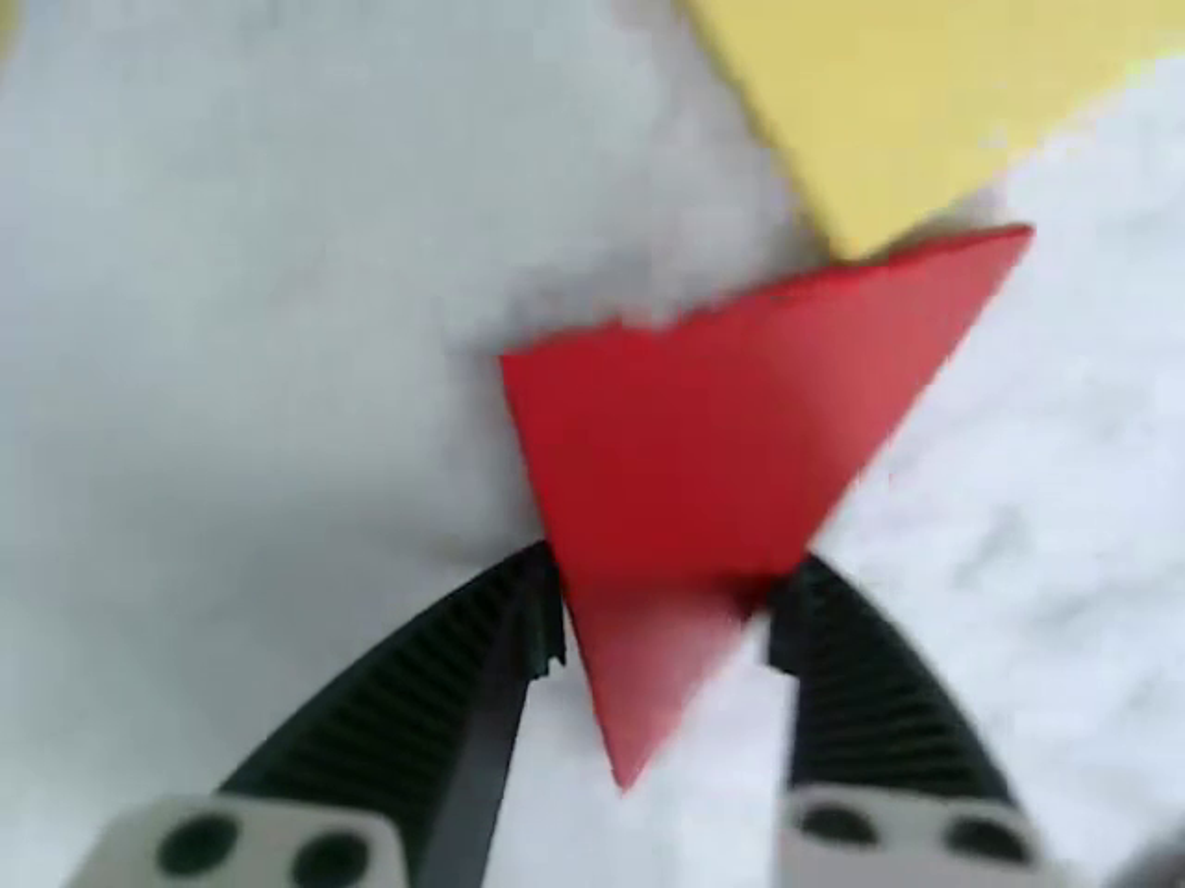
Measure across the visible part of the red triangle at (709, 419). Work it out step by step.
Physical size: about 4.5 cm
Opposite edges: (588, 329), (830, 510)
Apparent size = sqrt((830 - 588)^2 + (510 - 329)^2) = 302 px
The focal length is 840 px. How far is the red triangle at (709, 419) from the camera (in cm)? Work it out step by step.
Depth = focal length * physical size / apparent size = 840 * 4.5 / 302 = 12.5 cm
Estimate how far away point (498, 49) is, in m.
0.112
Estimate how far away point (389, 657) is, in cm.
10.1
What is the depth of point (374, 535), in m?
0.132
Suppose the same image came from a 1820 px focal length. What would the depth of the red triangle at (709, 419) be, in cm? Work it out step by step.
Depth = focal length * physical size / apparent size = 1820 * 4.5 / 302 = 27.1 cm
